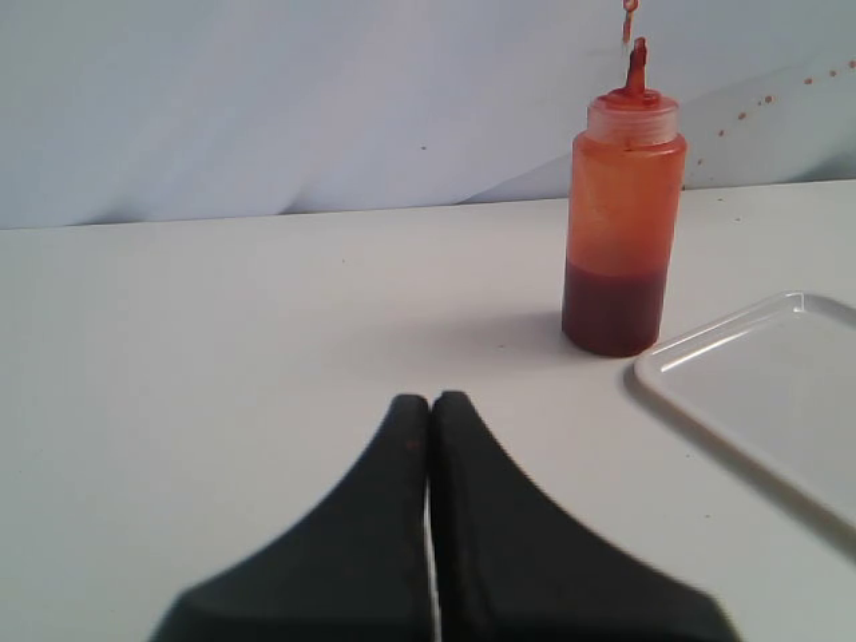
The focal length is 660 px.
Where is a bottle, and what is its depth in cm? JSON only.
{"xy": [622, 216], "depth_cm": 41.2}
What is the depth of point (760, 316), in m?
0.49
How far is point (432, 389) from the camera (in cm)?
43.2
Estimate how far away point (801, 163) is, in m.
0.73
